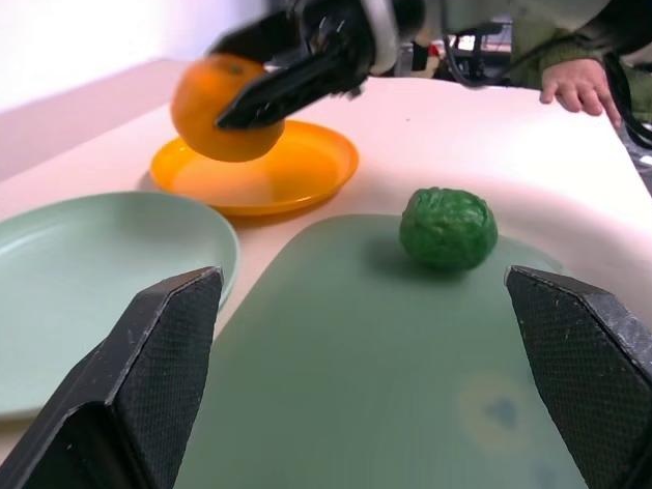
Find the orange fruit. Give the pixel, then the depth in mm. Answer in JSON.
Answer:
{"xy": [203, 109], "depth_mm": 248}

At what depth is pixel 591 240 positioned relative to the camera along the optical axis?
0.321m

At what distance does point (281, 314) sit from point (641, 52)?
275mm

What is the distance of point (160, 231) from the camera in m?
0.321

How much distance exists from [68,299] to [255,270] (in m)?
0.124

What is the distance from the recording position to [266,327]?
0.246 metres

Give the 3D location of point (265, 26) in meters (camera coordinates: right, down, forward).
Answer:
(-0.040, -0.144, 0.267)

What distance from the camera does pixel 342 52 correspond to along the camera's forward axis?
0.745ft

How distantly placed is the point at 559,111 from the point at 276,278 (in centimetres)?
55.0

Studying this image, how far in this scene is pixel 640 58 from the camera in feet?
0.823

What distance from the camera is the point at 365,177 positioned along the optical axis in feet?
1.352

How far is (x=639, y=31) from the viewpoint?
23.7 cm

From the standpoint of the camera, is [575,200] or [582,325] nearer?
[582,325]

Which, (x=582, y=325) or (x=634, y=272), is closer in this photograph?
(x=582, y=325)

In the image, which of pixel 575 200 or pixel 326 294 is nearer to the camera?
pixel 326 294

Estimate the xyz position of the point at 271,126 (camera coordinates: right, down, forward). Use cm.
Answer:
(-3.6, -7.7, 26.6)

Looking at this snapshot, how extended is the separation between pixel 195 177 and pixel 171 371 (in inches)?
13.76

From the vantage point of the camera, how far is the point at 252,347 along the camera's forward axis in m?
0.234
